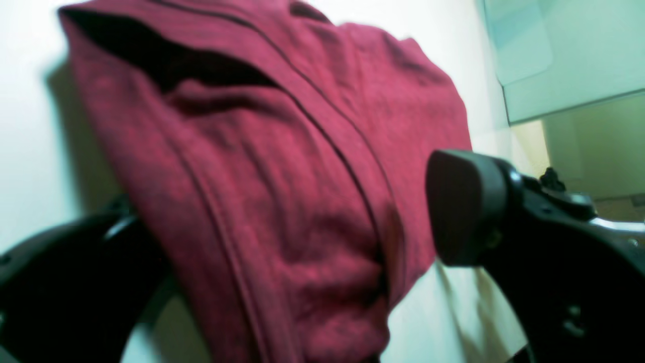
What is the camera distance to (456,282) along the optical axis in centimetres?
25.1

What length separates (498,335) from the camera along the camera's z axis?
0.302 m

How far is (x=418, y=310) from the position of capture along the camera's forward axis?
0.201 metres

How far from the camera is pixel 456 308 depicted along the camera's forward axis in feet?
0.802

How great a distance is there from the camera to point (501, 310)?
1.053ft

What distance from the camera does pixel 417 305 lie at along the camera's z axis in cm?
20.1

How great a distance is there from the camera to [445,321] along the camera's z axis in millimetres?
228
